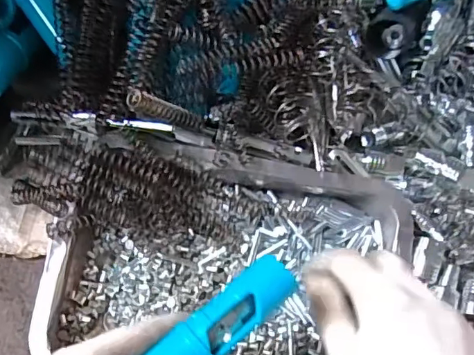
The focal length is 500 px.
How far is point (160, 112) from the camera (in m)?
0.357
